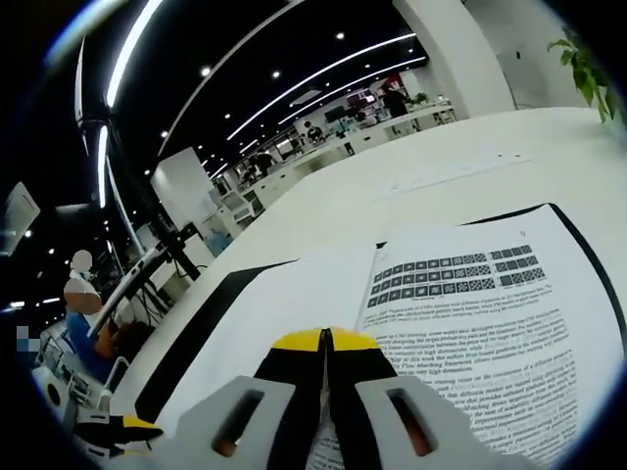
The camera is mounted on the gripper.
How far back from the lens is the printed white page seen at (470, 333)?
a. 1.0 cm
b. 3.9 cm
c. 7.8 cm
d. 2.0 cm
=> c
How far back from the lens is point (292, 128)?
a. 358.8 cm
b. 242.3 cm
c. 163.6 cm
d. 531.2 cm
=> d
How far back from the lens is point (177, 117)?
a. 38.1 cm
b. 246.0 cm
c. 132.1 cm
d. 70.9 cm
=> b
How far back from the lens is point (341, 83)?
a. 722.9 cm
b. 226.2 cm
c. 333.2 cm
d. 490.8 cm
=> d
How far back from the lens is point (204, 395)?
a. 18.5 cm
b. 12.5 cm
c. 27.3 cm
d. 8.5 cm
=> b
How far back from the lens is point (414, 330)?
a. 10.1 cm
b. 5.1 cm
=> a
